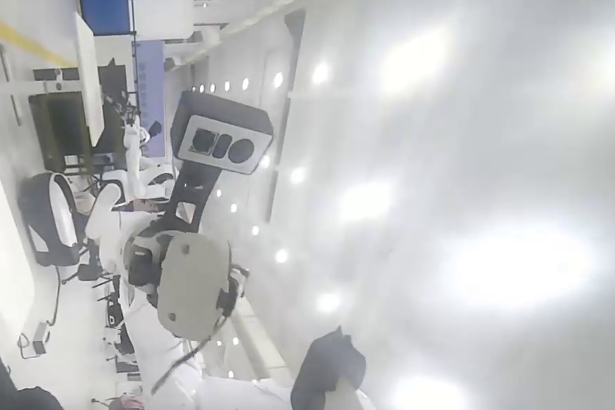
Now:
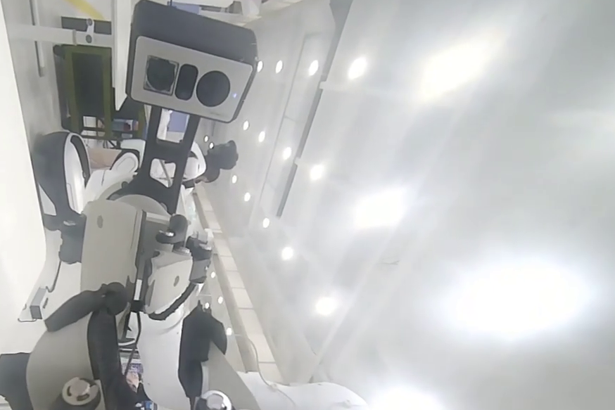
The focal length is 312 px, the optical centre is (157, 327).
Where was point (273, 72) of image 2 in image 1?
[240, 89]
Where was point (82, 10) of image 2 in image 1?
[51, 61]
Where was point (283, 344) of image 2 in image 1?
[291, 346]
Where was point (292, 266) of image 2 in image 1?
[288, 268]
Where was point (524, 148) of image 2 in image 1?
[495, 124]
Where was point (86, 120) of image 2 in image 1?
[67, 159]
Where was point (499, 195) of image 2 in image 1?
[480, 171]
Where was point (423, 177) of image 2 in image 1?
[402, 165]
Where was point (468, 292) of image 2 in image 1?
[467, 269]
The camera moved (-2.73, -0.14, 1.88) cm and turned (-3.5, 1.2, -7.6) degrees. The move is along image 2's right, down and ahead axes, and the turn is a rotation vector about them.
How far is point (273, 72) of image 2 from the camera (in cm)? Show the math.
Match in image 1: (240, 89)
Lens distortion: small
Corrected for the turn = (240, 89) rotated by (3.5, -1.2, 7.6) degrees = (270, 73)
Disparity in x = 270 - 273 = -3 px, too small to triangulate
Depth ≈ 559.8 cm
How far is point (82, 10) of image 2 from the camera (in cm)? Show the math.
Match in image 1: (51, 61)
Lens distortion: small
Corrected for the turn = (51, 61) rotated by (3.5, -1.2, 7.6) degrees = (77, 11)
Disparity in x = 77 - 82 = -5 px, too small to triangulate
Depth ≈ 291.5 cm
